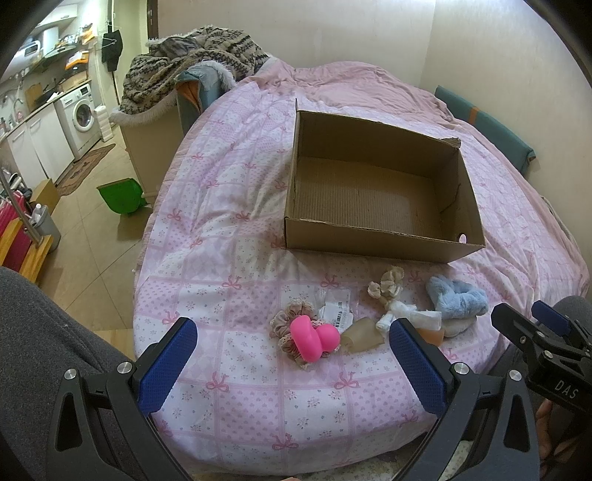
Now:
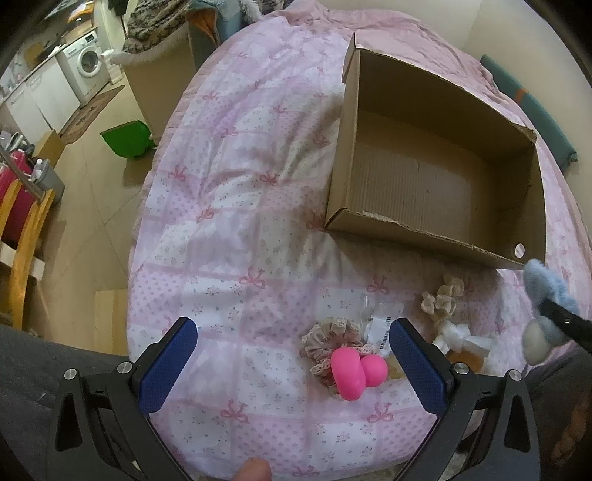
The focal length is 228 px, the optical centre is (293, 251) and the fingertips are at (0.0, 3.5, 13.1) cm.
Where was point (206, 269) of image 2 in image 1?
[197, 278]
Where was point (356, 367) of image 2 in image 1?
[310, 331]
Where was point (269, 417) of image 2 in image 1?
[247, 386]
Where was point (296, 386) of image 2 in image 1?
[268, 359]
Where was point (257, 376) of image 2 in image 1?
[236, 352]
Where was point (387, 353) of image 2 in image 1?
[343, 330]
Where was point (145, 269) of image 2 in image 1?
[150, 280]
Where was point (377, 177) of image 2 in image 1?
[323, 205]
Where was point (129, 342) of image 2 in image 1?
[135, 328]
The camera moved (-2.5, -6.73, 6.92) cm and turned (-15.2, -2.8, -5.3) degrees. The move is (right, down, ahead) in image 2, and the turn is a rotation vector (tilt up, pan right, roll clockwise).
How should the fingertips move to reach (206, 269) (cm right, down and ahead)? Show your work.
In image 1: (197, 278)
Lens distortion: small
With the camera's turn undone = (197, 278) rotated by (15.2, 2.8, 5.3) degrees = (210, 209)
Parallax in y = 209 - 269 = -60 px
Pixels from centre = 209 - 251 = -42 px
Depth = (focal length * move down - pixels from centre * move ahead) / parallax = (228 * (-6.73) - (-42) * 6.92) / (-60) = (-1534.44 - (-290.64)) / (-60) = -1243.8 / (-60) = 20.7 cm
Right of the camera ≈ -8.3 cm
Down from the camera ≈ 1.7 cm
From the fingertips = (right, down, depth) - fingertips = (-8.3, 1.7, 20.7) - (0.0, 3.5, 13.1) = (-8.3, -1.8, 7.6) cm
Is that point where the fingertips would close? no
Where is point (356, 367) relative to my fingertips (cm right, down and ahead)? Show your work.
In image 1: (310, 331)
Lens distortion: too large to triangulate
Depth ≈ 14.4 cm
Right of the camera ≈ 4.5 cm
Down from the camera ≈ 8.3 cm
From the fingertips = (right, down, depth) - fingertips = (4.5, 8.3, 14.4) - (0.0, 3.5, 13.1) = (4.5, 4.8, 1.3) cm
Is that point where the fingertips would close? no
